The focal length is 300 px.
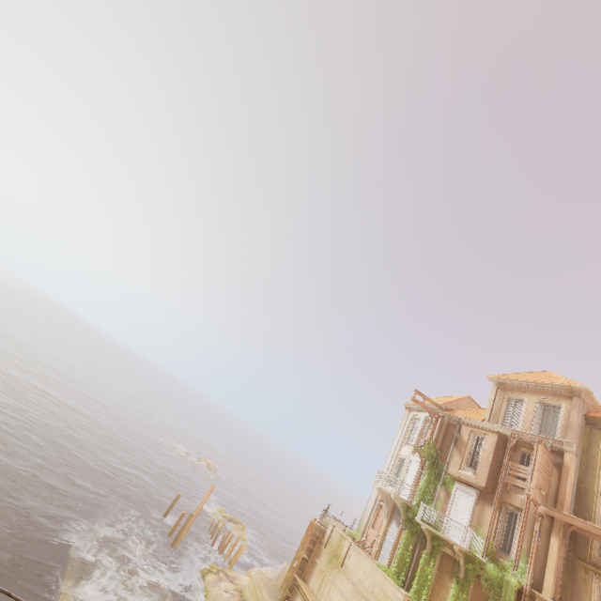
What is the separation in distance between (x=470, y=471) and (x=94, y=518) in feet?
97.3

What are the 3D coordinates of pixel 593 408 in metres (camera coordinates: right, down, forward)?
(20.42, 7.55, 20.91)

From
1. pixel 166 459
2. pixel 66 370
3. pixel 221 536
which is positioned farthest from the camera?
pixel 66 370

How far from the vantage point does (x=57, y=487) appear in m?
25.3

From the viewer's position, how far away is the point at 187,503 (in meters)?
39.0

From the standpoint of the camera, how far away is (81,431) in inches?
1592

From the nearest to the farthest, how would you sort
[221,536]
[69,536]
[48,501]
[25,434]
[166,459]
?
[69,536], [48,501], [25,434], [221,536], [166,459]

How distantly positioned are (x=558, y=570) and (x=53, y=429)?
47.4 meters

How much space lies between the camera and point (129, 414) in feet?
220

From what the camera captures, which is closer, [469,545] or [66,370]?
[469,545]

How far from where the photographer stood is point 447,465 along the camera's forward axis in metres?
23.3

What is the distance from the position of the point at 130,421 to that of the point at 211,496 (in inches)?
1034

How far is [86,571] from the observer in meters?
17.8

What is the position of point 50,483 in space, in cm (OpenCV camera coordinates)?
(-2109, 1539, 2533)

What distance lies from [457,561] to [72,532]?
86.4 ft

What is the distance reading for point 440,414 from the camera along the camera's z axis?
2627 centimetres

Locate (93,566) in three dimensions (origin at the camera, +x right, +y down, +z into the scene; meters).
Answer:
(-12.70, 16.33, 18.44)

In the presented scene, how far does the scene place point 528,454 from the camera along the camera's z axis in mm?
20562

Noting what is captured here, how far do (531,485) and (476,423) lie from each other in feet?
19.9

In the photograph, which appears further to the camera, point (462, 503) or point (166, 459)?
point (166, 459)

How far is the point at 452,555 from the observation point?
64.2 ft

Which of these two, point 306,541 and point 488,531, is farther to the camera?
point 306,541

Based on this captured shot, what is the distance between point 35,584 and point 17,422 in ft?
74.5
